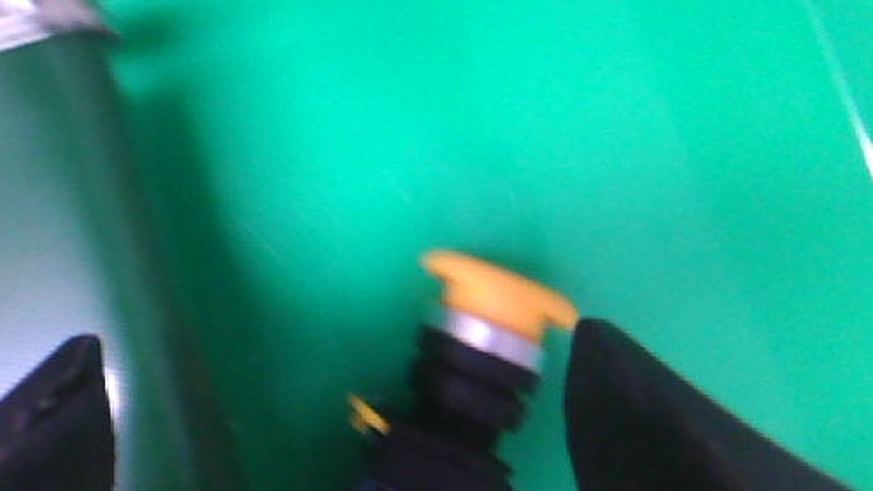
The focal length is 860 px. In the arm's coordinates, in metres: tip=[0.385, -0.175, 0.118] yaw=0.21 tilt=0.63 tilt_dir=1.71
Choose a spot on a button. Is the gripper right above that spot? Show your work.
Button: pixel (465, 425)
Going straight down, the gripper lands at: (331, 395)
Gap right in the picture ≈ 0.028 m
Gap up in the picture ≈ -0.007 m
Picture right, in the arm's axes = (cos(yaw), sin(yaw)) = (cos(0.21), sin(0.21)) = (0.978, 0.208)
Picture up, in the arm's axes = (-sin(yaw), cos(yaw)) = (-0.208, 0.978)
Move = gap right × picture right + gap up × picture up = 0.028 × (0.978, 0.208) + (-0.007) × (-0.208, 0.978) = (0.029, -0.001) m
New position = tip + move = (0.385, -0.175) + (0.029, -0.001) = (0.414, -0.176) m
Distance to move = √(0.029² + (-0.001)²) = 0.029 m
Lined up (within 0.02 m)? 0.029 ≥ 0.02, so no
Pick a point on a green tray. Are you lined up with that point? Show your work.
Green tray: pixel (479, 21)
Going straight down, the gripper lands at: (331, 395)
Gap right in the picture ≈ 0.043 m
Gap up in the picture ≈ 0.100 m
Picture right, in the arm's axes = (cos(yaw), sin(yaw)) = (cos(0.21), sin(0.21)) = (0.978, 0.208)
Picture up, in the arm's axes = (-sin(yaw), cos(yaw)) = (-0.208, 0.978)
Move = gap right × picture right + gap up × picture up = 0.043 × (0.978, 0.208) + 0.100 × (-0.208, 0.978) = (0.021, 0.107) m
New position = tip + move = (0.385, -0.175) + (0.021, 0.107) = (0.406, -0.068) m
Distance to move = √(0.021² + 0.107²) = 0.109 m
Lined up (within 0.02 m)? 0.109 ≥ 0.02, so no
